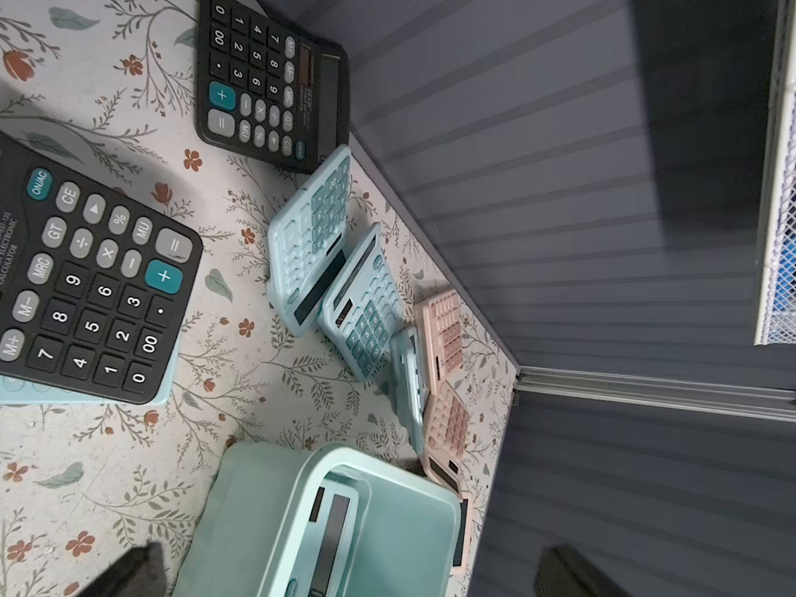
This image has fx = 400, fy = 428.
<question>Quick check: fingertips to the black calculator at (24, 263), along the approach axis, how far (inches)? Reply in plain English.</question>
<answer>Looking down the gripper's axis, the fingertips are behind the black calculator at (24, 263) by 6.1 inches.</answer>
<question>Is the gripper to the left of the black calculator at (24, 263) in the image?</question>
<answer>nope</answer>
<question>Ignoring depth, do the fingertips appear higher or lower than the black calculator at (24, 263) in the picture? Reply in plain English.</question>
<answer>In the picture, the fingertips appear lower than the black calculator at (24, 263).</answer>
